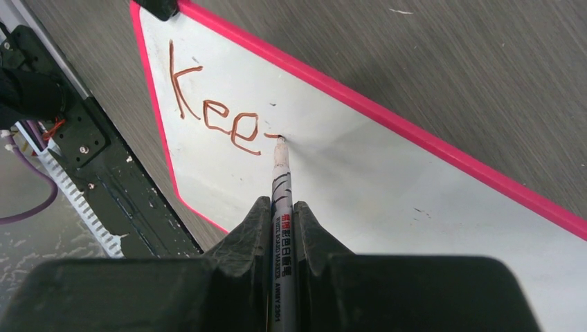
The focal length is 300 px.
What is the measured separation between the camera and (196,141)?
9.40 inches

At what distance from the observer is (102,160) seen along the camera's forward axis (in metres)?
0.419

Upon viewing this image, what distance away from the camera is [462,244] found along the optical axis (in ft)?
0.547

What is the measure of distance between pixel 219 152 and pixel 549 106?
34.6 cm

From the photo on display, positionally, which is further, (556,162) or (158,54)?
(556,162)

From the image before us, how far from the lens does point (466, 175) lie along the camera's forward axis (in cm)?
13.3

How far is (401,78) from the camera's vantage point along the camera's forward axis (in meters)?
0.337

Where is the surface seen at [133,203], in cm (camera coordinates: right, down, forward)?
(-22.2, 4.8, 42.2)

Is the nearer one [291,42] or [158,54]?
[158,54]

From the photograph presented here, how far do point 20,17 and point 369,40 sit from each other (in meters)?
0.470

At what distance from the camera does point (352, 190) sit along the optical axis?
0.597 feet

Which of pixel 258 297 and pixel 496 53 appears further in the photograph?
pixel 496 53

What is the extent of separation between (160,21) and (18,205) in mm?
483

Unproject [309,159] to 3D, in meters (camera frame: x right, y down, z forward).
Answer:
(0.012, -0.006, 0.182)

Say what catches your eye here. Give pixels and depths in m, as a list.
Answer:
- white marker [282,190]: 0.142 m

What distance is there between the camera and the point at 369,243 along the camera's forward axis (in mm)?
215

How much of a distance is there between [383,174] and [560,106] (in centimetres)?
29.2

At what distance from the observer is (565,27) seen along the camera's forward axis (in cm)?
30.3
